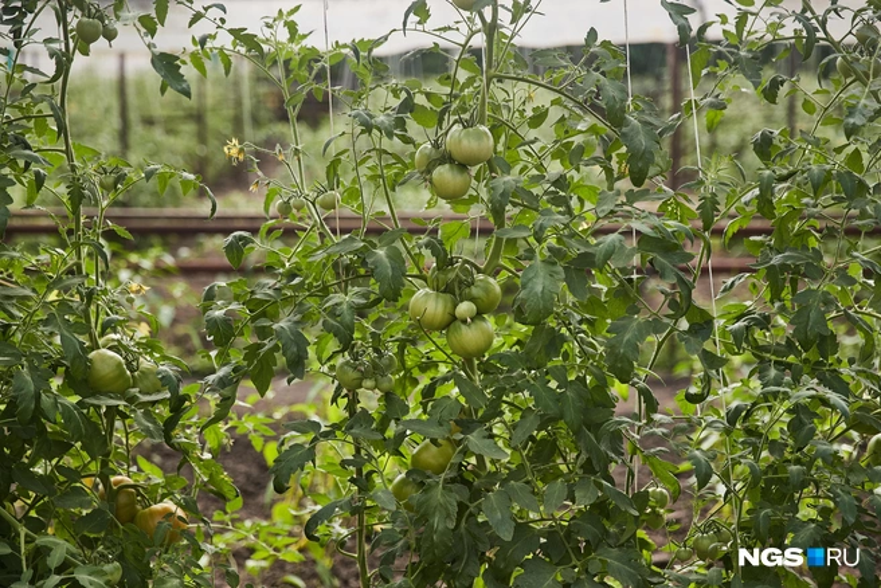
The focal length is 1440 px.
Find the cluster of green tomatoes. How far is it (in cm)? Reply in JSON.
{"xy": [458, 309], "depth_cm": 187.5}
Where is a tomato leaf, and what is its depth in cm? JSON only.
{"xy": [639, 148], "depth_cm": 185.3}
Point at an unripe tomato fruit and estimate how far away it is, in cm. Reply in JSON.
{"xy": [161, 514], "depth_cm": 216.1}
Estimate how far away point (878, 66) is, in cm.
215.3
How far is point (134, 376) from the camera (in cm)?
206.4
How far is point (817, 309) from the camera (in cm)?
192.3
